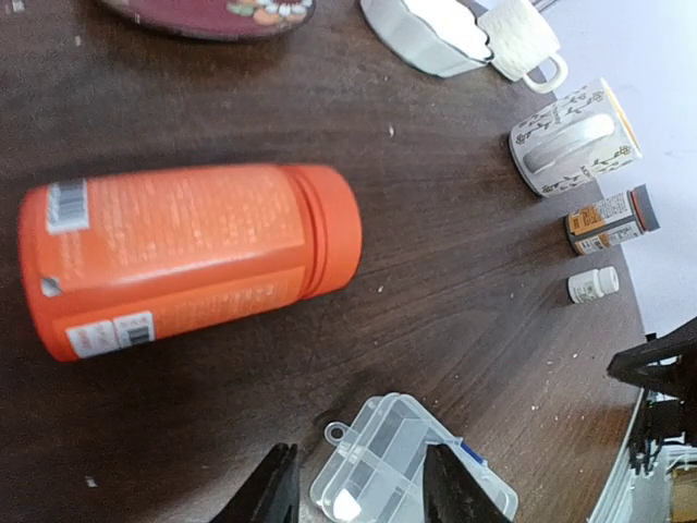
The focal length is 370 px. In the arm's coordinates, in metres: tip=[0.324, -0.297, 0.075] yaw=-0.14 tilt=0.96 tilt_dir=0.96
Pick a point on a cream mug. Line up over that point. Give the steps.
Cream mug: pixel (579, 138)
Where the gripper would land: (284, 445)
Gap right in the image ≈ 0.187 m
Gap up in the image ≈ 0.206 m
Image right, in the arm's axes = (cos(yaw), sin(yaw)) = (cos(-0.14), sin(-0.14)) = (0.990, -0.140)
Image up, in the arm's axes = (-sin(yaw), cos(yaw)) = (0.140, 0.990)
Move = gap right * image right + gap up * image up = 0.187 * (0.990, -0.140) + 0.206 * (0.140, 0.990) = (0.214, 0.178) m
Target = tip + move = (0.324, -0.297) + (0.214, 0.178) = (0.538, -0.119) m
Length of the move = sqrt(0.214^2 + 0.178^2) = 0.278 m
Lined up already (within 0.02 m)? 0.278 >= 0.02, so no
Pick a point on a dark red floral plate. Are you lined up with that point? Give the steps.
Dark red floral plate: pixel (187, 13)
Where the gripper would land: (284, 445)
Gap right in the image ≈ -0.094 m
Gap up in the image ≈ 0.207 m
Image right, in the arm's axes = (cos(yaw), sin(yaw)) = (cos(-0.14), sin(-0.14)) = (0.990, -0.140)
Image up, in the arm's axes = (-sin(yaw), cos(yaw)) = (0.140, 0.990)
Move = gap right * image right + gap up * image up = -0.094 * (0.990, -0.140) + 0.207 * (0.140, 0.990) = (-0.064, 0.218) m
Target = tip + move = (0.324, -0.297) + (-0.064, 0.218) = (0.260, -0.079) m
Length of the move = sqrt((-0.064)^2 + 0.218^2) = 0.227 m
Lined up (within 0.02 m)? 0.227 >= 0.02, so no
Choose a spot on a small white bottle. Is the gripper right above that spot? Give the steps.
Small white bottle: pixel (589, 286)
Where the gripper would land: (284, 445)
Gap right in the image ≈ 0.295 m
Gap up in the image ≈ 0.125 m
Image right, in the arm's axes = (cos(yaw), sin(yaw)) = (cos(-0.14), sin(-0.14)) = (0.990, -0.140)
Image up, in the arm's axes = (-sin(yaw), cos(yaw)) = (0.140, 0.990)
Move = gap right * image right + gap up * image up = 0.295 * (0.990, -0.140) + 0.125 * (0.140, 0.990) = (0.310, 0.082) m
Target = tip + move = (0.324, -0.297) + (0.310, 0.082) = (0.634, -0.215) m
Length of the move = sqrt(0.310^2 + 0.082^2) = 0.321 m
Lined up (within 0.02 m)? 0.321 >= 0.02, so no
